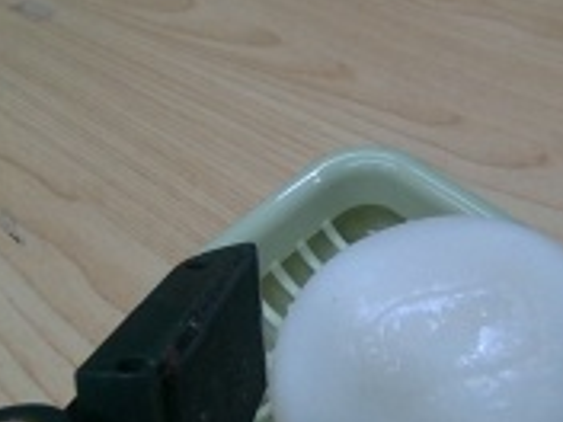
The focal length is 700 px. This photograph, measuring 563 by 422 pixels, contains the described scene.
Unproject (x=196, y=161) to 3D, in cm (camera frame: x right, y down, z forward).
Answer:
(-2.7, -1.6, 24.4)

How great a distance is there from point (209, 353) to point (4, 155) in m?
0.212

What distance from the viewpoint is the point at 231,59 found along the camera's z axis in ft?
0.907

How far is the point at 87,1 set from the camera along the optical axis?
1.073 ft

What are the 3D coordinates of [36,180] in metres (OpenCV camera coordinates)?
(-0.081, -0.009, 0.258)

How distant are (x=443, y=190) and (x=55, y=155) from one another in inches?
5.95

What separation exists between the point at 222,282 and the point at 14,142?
0.676 ft

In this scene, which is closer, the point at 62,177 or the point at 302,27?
the point at 62,177

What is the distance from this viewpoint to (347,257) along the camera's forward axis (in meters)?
0.135

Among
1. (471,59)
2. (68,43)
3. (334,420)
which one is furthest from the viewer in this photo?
(68,43)

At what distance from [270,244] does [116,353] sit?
0.102 m

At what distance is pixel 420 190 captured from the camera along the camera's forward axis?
17.2 centimetres

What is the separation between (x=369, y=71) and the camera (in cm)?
25.3

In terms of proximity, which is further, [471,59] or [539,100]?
[471,59]

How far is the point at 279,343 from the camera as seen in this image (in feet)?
0.424

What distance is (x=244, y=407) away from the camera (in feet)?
0.297

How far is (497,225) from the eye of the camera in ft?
0.433

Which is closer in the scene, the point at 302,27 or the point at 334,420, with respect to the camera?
the point at 334,420

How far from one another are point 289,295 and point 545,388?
8.2cm

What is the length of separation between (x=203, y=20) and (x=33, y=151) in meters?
0.084

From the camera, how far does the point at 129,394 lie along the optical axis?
0.070 m

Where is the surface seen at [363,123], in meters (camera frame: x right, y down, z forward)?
(0.028, -0.029, 0.237)

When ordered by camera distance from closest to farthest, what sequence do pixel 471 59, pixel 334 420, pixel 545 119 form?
pixel 334 420, pixel 545 119, pixel 471 59
